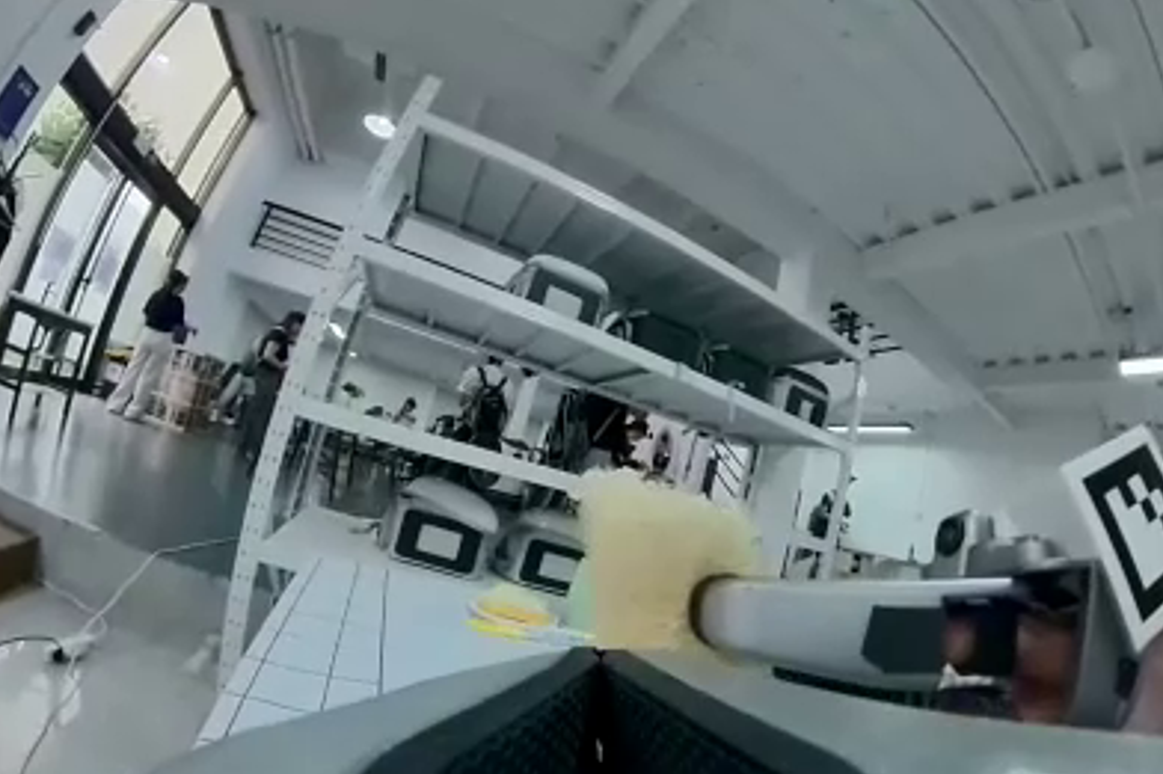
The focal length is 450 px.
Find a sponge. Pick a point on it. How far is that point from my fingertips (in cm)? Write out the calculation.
Where the fingertips would meet: at (628, 636), depth: about 11.0 cm
Sponge: at (651, 544), depth: about 14.9 cm
Ahead = object depth - fingertip depth = 14.9 - 11.0 = 3.9 cm
Right of the fingertips: about 1.0 cm
Down from the fingertips: about -1.5 cm
Straight-line distance = sqrt(ahead^2 + right^2 + down^2) = sqrt(3.9^2 + 1.0^2 + (-1.5)^2) = 4.3 cm
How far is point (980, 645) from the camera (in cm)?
10.3
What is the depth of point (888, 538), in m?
4.795
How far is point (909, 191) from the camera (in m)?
1.993
